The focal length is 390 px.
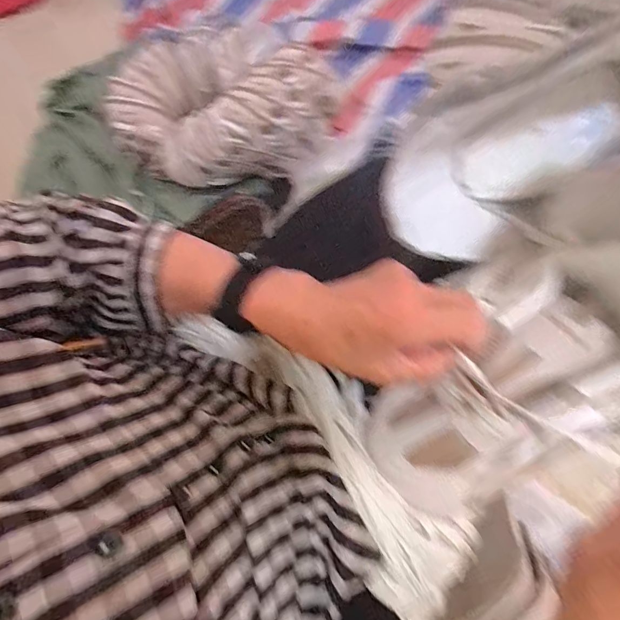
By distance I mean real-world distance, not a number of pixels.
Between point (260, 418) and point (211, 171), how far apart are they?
2.489 feet

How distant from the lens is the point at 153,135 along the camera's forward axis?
91.8cm

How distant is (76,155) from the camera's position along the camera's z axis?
1.102 metres

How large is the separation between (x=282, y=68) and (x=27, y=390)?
3.009ft

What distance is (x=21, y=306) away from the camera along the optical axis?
0.830 feet

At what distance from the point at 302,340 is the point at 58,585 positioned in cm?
17.0

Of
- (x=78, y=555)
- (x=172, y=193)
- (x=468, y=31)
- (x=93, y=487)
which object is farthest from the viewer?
(x=172, y=193)

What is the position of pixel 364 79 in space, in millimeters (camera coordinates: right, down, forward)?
(161, -677, 1171)

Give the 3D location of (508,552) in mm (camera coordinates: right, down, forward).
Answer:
(240, 293, 479)

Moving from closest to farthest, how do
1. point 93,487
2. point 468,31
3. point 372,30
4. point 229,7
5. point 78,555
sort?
point 78,555
point 93,487
point 468,31
point 372,30
point 229,7

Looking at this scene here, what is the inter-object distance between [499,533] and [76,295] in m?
0.537

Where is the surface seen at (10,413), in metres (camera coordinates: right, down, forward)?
(-0.155, 0.053, 0.200)

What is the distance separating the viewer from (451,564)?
29.8cm

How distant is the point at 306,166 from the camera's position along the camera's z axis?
961 millimetres

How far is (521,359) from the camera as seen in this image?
279 millimetres

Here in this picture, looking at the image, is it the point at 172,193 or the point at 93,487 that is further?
the point at 172,193

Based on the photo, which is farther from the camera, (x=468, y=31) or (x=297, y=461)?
(x=468, y=31)

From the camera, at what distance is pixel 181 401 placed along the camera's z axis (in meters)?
0.285

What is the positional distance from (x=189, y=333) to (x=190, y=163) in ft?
2.134

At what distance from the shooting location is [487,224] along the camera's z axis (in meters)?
0.331

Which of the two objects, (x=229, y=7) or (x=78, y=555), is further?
(x=229, y=7)

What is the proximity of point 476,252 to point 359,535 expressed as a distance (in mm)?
235

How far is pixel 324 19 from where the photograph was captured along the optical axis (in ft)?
3.892
